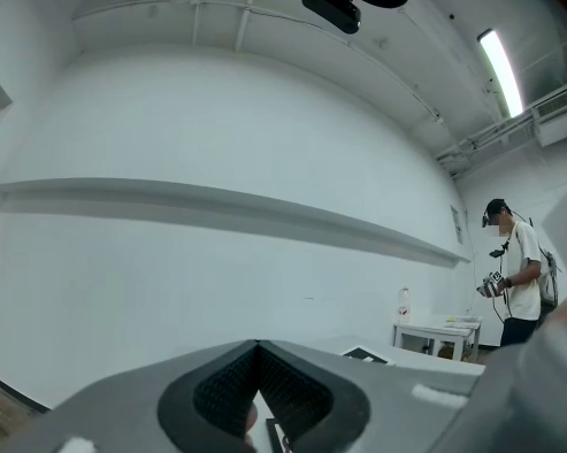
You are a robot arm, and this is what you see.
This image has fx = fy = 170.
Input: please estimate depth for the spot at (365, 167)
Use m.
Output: about 1.265 m
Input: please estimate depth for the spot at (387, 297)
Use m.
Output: about 1.206 m
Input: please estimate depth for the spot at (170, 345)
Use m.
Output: about 0.575 m
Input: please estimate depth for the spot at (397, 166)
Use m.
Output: about 1.537 m
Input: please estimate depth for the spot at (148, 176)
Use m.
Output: about 0.629 m
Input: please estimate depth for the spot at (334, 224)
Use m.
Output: about 1.131 m
